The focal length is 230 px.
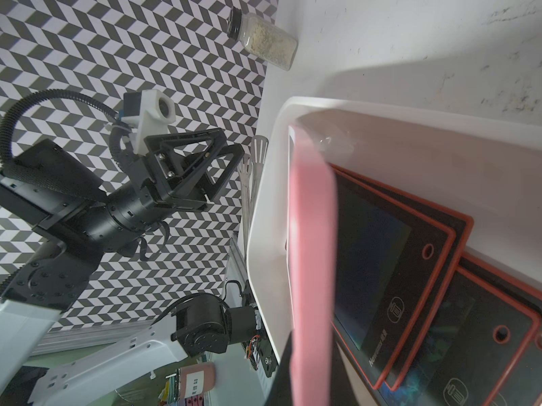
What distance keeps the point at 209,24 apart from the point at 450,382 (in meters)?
0.703

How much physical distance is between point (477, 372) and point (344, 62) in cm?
31.5

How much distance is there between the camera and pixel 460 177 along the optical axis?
15.9 cm

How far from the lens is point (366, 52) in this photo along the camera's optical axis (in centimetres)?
25.9

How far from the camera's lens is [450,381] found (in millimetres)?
140

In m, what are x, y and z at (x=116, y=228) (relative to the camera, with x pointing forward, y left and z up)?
(0.280, 0.178, -0.028)

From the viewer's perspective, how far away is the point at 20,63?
0.472m

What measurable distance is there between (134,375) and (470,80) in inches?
22.07

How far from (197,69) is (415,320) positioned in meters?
0.638

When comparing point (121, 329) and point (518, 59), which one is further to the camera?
point (121, 329)

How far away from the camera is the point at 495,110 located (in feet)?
0.484

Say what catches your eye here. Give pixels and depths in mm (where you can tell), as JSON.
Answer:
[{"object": "black tablets", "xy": [414, 263], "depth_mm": 163}, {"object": "storage box", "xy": [265, 211]}, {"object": "writing tablet", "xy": [311, 245]}]

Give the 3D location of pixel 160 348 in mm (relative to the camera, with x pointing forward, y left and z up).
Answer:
(377, 176, -219)

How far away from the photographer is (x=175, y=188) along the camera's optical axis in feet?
0.861

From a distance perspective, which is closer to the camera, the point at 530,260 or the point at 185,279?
the point at 530,260

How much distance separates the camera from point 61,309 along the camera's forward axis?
0.299 m

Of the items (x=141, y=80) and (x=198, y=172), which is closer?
(x=198, y=172)

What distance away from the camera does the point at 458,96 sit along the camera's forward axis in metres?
0.169
